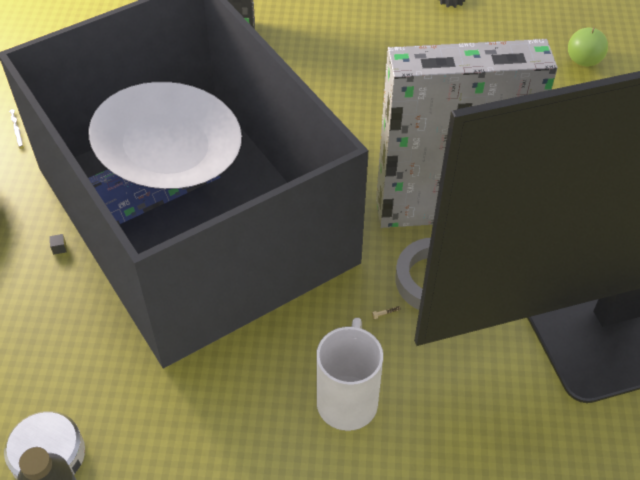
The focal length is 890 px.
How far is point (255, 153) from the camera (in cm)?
133.4
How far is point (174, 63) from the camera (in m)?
1.313
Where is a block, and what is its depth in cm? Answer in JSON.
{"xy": [58, 244], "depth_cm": 120.8}
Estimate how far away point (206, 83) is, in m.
1.378
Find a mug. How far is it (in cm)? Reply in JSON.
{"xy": [348, 364], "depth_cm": 107.8}
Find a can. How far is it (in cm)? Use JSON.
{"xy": [45, 435], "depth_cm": 101.7}
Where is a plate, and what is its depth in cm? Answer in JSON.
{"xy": [165, 135], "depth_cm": 119.0}
